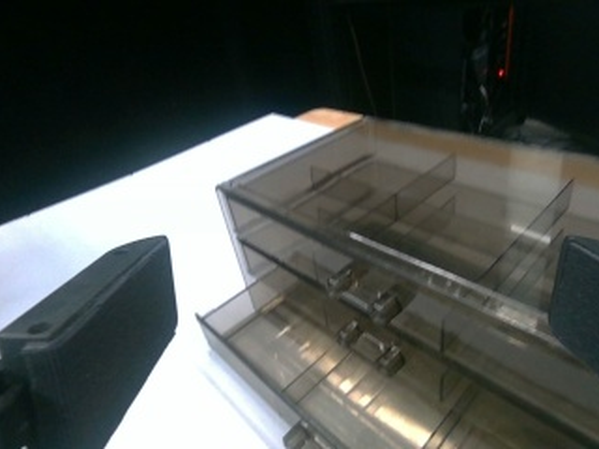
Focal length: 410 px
Which is the more faraway one, pixel x=358, y=401 or pixel x=435, y=38? Answer: pixel x=435, y=38
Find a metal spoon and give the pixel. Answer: Not in this picture
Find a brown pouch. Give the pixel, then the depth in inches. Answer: No brown pouch in this image
Where in the image do you see any drawer fronts, and how far from the camera (in inches)? Answer: x=362, y=328, 7.6 inches
how far away is pixel x=369, y=378 from the camera in this shot
Use inches. Number only. Answer: 9.2
